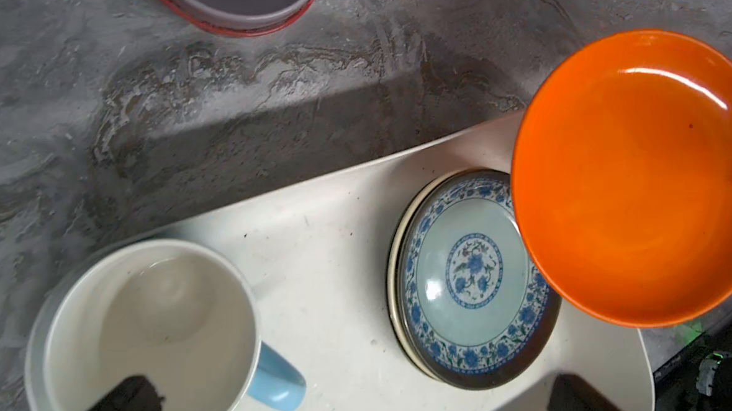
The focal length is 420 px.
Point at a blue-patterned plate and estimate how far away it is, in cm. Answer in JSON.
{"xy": [474, 304], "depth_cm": 32.1}
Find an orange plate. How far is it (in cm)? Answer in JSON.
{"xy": [644, 224], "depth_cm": 24.9}
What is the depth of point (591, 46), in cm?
22.7
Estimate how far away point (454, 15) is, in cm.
37.7
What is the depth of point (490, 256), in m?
0.329
